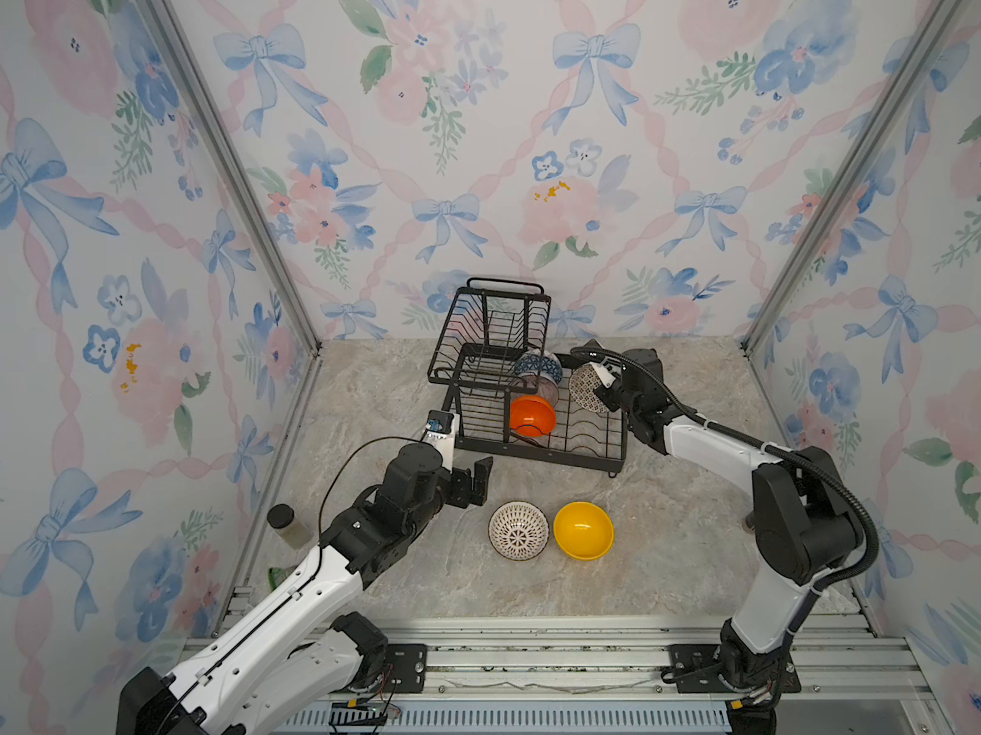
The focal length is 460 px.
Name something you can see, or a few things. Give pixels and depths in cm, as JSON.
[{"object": "blue triangle pattern bowl", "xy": [541, 361], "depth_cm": 111.2}, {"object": "white lattice pattern bowl", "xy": [518, 527], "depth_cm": 89.6}, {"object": "small dark spice jar", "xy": [280, 516], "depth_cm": 82.3}, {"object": "yellow plastic bowl", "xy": [584, 531], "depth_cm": 86.9}]
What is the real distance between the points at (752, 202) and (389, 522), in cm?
96.3
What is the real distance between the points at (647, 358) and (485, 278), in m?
0.404
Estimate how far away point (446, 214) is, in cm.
99.0
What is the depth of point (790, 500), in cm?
49.7
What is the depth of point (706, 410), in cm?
109.9
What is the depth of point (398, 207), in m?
0.974
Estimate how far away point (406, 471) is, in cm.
54.6
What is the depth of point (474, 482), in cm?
68.9
